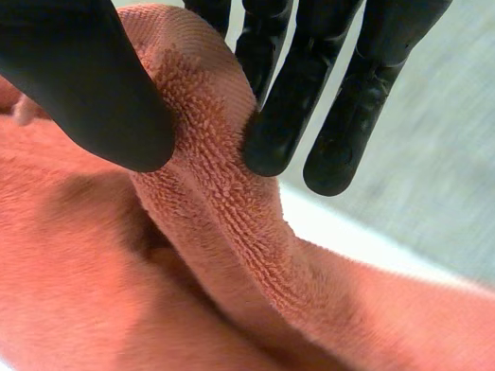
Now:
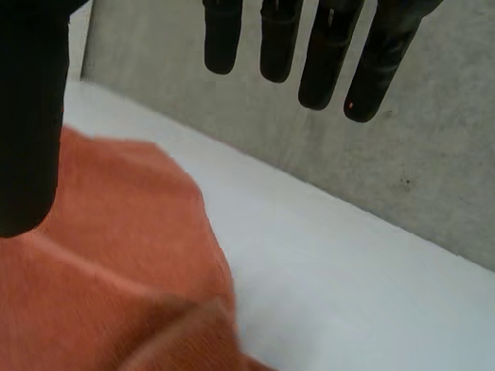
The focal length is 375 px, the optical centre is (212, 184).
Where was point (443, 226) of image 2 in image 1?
[414, 233]
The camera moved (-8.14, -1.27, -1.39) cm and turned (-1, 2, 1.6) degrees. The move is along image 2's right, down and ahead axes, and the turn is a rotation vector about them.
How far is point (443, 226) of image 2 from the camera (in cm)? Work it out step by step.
Same point in image 1: (414, 233)
Lens distortion: small
With the camera's turn undone = (414, 233) rotated by (1, -2, -1.6) degrees = (398, 220)
Parallax in x = 398 - 443 = -45 px
Pixels from centre = 398 - 212 = 186 px
Depth = (focal length · move right - pixels from centre · move ahead) / parallax = (375 · (-8.14) - 186 · (-1.39)) / (-45) = (-3052.5 - (-258.54)) / (-45) = -2793.96 / (-45) = 62.1 cm
